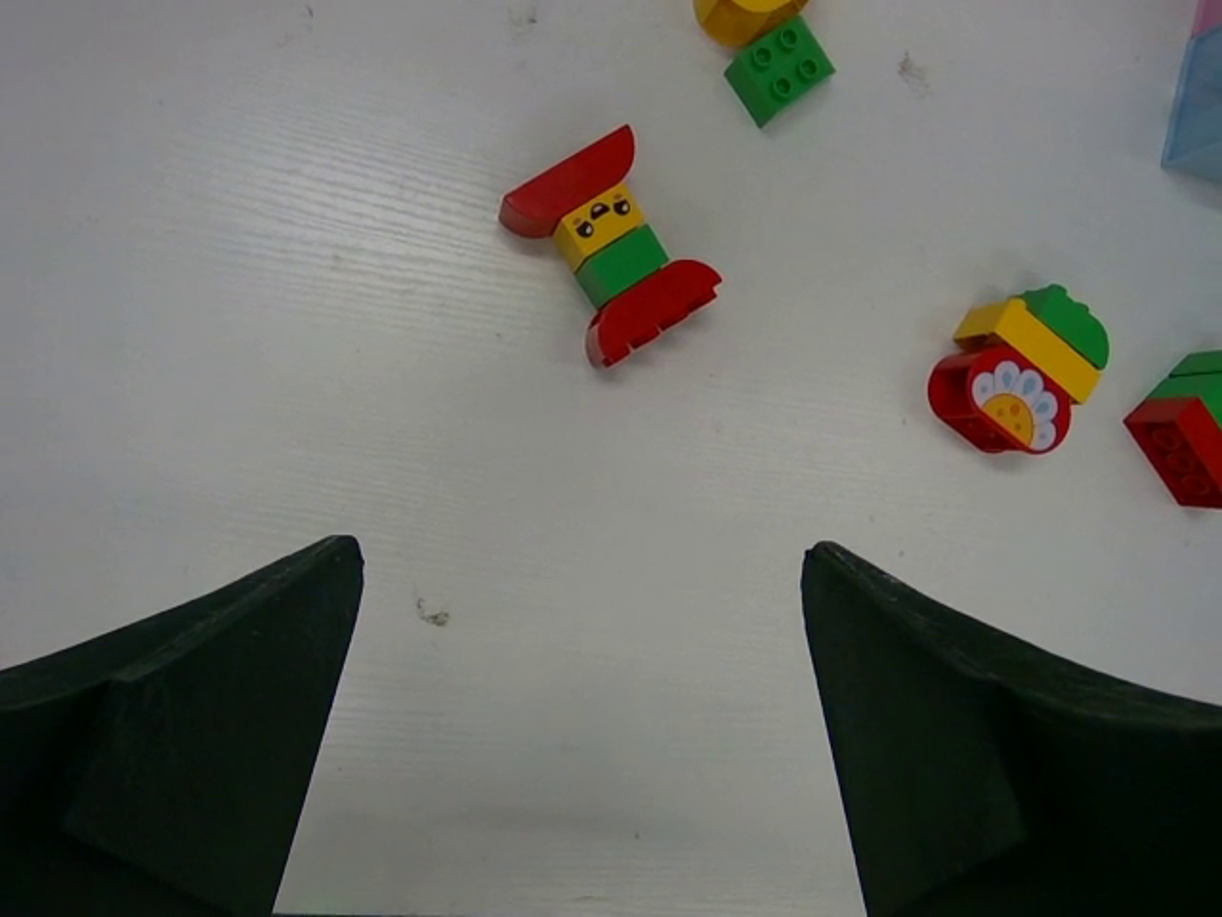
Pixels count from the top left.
1. Am I right that the green brick at (774, 71) is wider than 80 millimeters? Yes or no?
No
2. the yellow-orange lego at (613, 214) how wide
In mm, please. Just the number.
20
3. Find the depth of the green lego at (1051, 304). In mm, please. Just the number.
360
